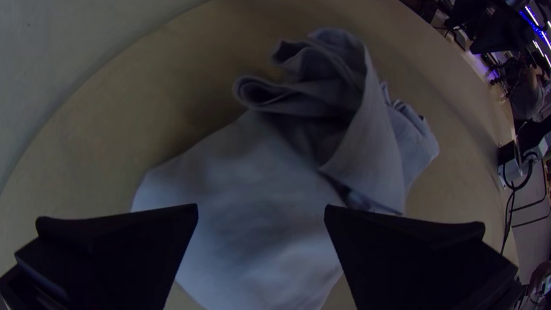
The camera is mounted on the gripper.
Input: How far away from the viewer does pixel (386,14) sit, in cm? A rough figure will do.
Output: 38
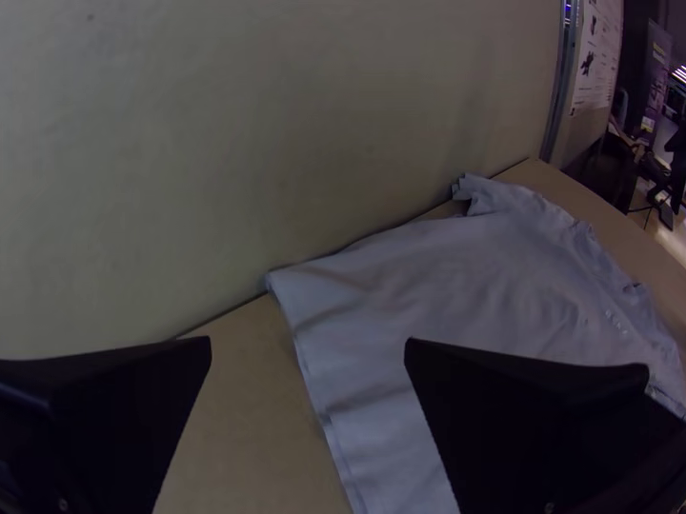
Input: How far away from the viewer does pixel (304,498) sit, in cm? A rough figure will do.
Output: 26
